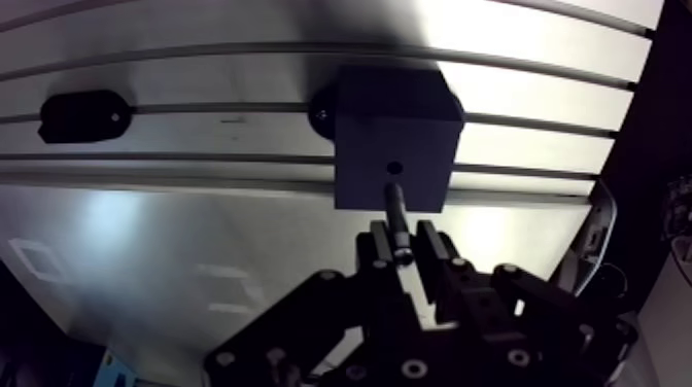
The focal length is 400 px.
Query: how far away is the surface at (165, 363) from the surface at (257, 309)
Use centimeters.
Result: 33.0 cm.
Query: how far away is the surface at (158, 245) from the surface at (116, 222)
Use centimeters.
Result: 5.4 cm.
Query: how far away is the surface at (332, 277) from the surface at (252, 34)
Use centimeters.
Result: 19.8 cm.
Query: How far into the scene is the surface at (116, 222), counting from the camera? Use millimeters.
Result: 390 mm.
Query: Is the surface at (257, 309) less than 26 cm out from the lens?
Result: No.
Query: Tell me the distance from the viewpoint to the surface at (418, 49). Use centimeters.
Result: 26.2 cm.
